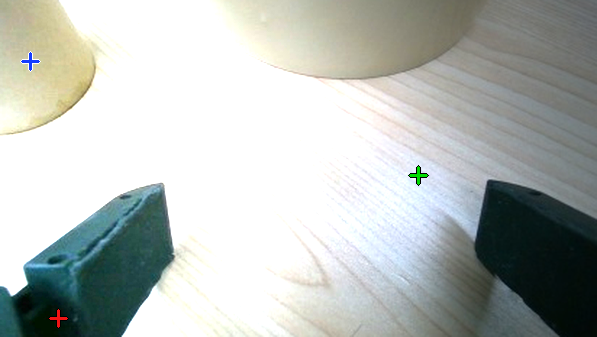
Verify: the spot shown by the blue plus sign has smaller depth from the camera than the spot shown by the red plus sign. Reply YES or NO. NO
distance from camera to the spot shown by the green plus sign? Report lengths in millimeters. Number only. 107
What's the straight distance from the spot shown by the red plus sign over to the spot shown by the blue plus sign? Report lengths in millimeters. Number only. 91
